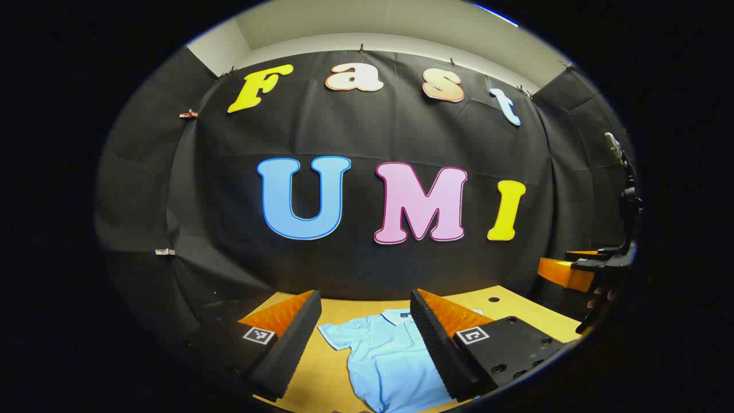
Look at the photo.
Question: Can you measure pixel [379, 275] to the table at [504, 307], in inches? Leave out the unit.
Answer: 22.3

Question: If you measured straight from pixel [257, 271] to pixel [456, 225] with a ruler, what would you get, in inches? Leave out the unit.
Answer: 31.8

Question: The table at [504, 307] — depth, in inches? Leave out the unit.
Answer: 19.7

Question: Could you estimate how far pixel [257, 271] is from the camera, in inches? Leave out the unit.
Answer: 24.1

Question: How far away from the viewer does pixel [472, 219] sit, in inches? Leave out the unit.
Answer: 25.4

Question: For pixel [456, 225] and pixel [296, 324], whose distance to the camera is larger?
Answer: pixel [456, 225]

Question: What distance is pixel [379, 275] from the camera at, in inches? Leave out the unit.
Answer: 25.9

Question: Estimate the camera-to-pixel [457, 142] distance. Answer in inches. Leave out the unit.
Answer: 24.4

